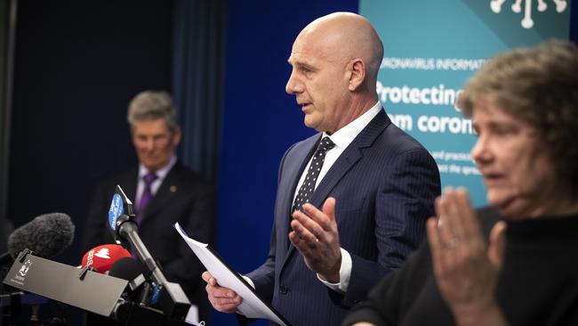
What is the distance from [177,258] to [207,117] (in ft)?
4.44

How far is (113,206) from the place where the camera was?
7.25 ft

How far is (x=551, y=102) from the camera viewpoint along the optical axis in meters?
1.55

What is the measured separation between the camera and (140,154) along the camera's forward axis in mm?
5176

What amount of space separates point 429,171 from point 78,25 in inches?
150

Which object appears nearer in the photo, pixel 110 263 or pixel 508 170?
pixel 508 170

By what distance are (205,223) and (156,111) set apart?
2.53 ft

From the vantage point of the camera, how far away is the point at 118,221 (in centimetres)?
213

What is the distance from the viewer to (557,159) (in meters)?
1.55

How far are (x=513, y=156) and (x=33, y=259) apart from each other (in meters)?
1.35

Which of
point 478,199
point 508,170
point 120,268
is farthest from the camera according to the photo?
point 478,199

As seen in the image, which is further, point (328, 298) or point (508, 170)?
point (328, 298)

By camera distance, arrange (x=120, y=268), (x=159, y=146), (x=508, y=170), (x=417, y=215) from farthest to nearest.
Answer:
1. (x=159, y=146)
2. (x=417, y=215)
3. (x=120, y=268)
4. (x=508, y=170)

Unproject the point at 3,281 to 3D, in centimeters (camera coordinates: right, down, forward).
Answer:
(-78, 32, 232)

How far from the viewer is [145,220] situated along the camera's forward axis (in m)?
4.95

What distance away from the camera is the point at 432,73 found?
4.21 m

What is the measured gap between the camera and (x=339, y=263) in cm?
234

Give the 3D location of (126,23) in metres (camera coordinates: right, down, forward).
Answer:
(-1.14, -0.97, 5.96)

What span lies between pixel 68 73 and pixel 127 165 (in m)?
0.76

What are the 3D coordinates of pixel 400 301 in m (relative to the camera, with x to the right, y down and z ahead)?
(0.24, 0.29, 1.80)

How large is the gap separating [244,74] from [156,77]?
3.13 ft

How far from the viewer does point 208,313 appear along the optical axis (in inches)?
216

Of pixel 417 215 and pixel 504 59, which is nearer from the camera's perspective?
pixel 504 59
